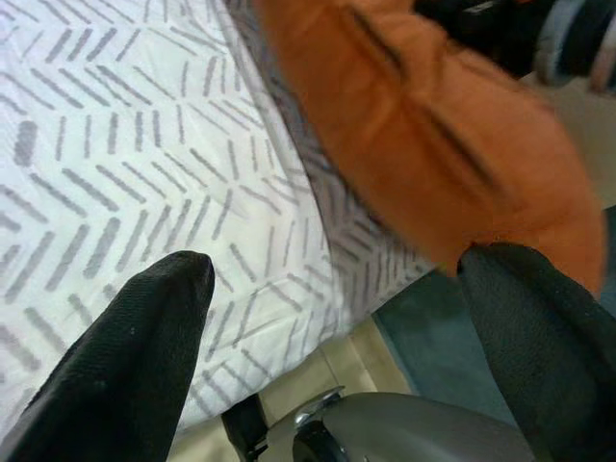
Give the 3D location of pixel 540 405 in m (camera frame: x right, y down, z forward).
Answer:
(0.042, 0.032, 0.070)

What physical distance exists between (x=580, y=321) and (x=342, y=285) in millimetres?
228

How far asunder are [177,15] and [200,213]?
0.538 ft

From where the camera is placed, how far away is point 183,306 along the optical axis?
0.264 feet

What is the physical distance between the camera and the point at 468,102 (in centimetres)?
21.1

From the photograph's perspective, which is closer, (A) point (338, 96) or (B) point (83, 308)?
(B) point (83, 308)

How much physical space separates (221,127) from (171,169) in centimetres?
5.2

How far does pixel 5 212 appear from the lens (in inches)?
7.82

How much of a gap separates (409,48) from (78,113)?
20.0 centimetres

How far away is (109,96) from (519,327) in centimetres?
26.4

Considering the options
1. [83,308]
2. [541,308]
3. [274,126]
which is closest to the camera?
[541,308]

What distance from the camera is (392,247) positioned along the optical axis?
12.45 inches

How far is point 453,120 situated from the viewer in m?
0.21

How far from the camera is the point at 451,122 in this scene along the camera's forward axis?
0.678ft

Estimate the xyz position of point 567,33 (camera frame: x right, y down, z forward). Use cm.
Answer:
(14.0, -10.9, 21.2)

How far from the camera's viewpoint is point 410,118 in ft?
0.73

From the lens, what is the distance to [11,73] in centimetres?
22.6

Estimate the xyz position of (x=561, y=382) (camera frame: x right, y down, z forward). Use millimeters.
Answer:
(41, 25, 64)

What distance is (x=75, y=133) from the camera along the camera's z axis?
0.23 metres

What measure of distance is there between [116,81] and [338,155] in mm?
155

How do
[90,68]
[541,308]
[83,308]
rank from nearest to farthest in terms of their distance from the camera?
[541,308] → [83,308] → [90,68]

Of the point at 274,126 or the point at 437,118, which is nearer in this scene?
the point at 437,118
